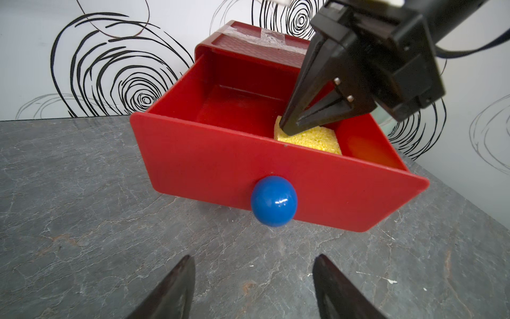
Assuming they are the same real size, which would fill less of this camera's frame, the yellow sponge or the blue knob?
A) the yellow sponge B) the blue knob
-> A
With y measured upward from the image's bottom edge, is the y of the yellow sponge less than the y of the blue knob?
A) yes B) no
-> B
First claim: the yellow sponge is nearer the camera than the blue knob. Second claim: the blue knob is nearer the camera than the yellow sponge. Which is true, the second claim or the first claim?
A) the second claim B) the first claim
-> A
